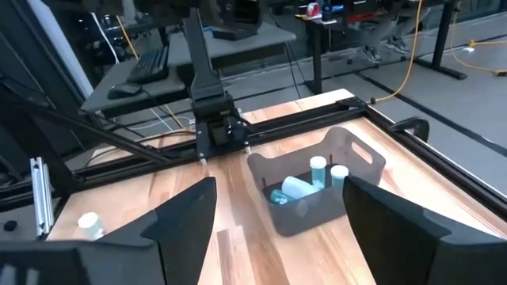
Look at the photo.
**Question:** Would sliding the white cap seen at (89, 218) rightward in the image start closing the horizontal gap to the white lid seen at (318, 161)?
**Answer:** yes

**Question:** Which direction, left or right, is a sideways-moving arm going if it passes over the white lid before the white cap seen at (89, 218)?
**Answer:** left

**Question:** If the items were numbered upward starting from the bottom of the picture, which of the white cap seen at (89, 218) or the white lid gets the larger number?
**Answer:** the white lid

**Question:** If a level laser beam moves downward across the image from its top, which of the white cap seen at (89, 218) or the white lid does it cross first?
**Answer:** the white lid

